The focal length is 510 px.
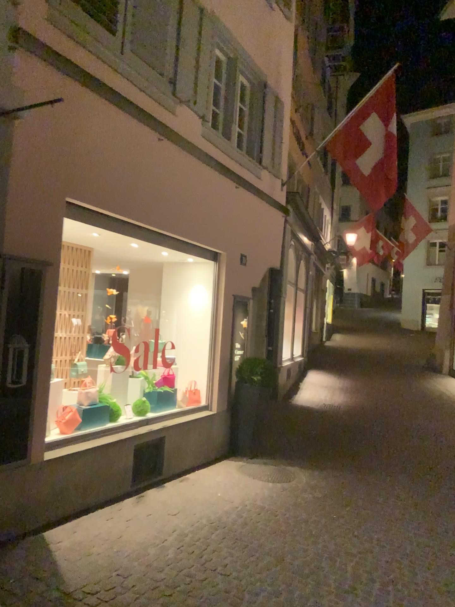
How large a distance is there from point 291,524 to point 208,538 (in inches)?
34.8

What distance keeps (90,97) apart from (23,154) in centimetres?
100

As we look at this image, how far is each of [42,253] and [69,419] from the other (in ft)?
5.49

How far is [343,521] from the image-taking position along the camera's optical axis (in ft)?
15.9

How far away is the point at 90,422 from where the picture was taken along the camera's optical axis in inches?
195

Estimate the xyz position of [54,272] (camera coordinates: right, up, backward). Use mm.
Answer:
(-1369, 192, -4027)

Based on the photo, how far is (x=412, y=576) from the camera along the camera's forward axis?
4.09 meters

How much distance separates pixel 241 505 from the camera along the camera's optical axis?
16.2 ft

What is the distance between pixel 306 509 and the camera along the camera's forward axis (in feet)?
16.4

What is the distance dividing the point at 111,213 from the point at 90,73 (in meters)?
1.21

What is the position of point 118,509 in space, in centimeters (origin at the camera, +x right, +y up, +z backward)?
(-97, -190, -453)

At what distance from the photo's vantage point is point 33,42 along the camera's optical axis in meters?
3.78

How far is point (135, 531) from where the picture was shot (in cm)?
414

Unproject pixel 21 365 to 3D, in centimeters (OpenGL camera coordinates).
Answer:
(-153, -51, -377)

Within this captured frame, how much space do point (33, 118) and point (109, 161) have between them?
86 centimetres

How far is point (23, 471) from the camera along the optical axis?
381cm

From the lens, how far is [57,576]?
10.8ft
